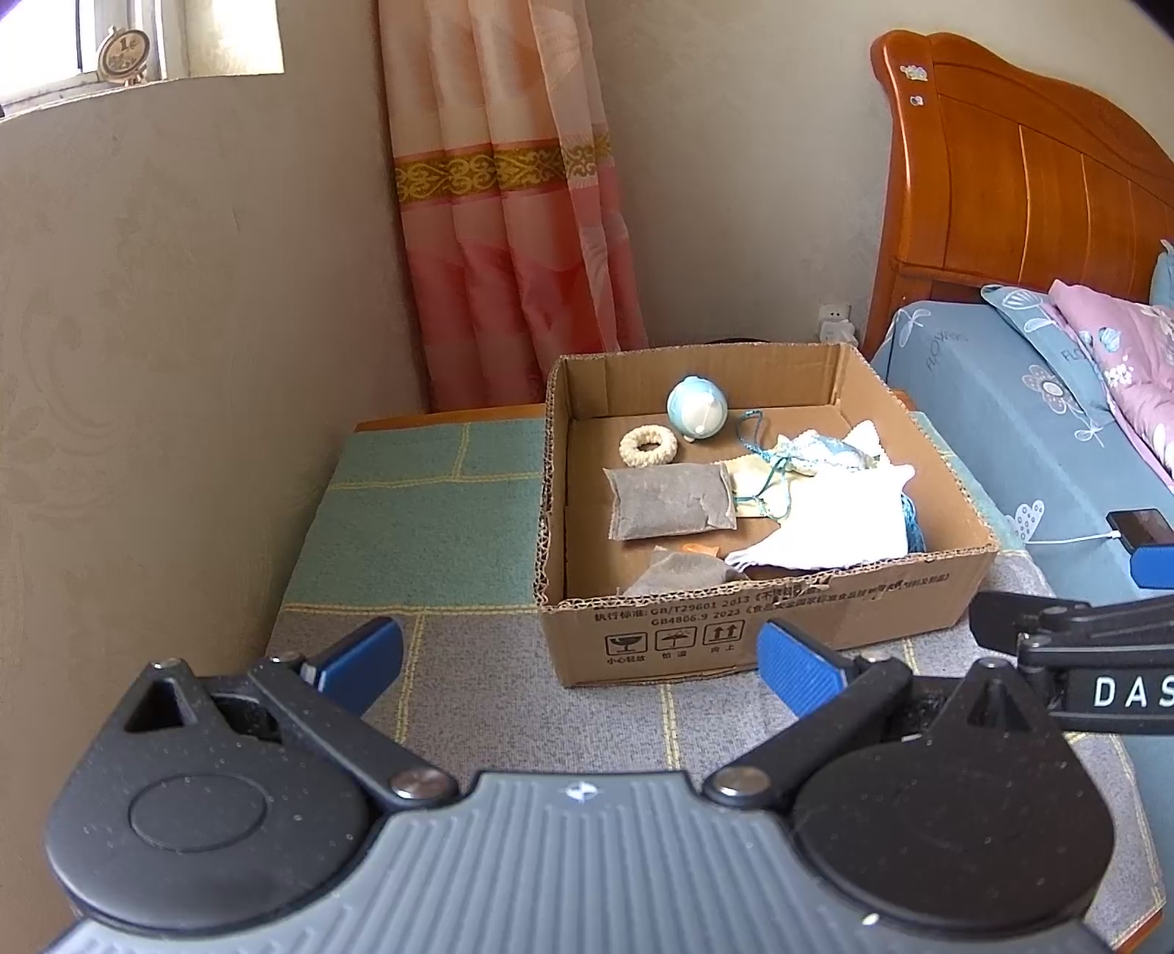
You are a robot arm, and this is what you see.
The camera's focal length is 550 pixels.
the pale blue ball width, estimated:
4.8 cm.
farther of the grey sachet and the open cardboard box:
The grey sachet.
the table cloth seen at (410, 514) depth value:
39.8 cm.
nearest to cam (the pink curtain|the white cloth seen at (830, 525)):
The white cloth.
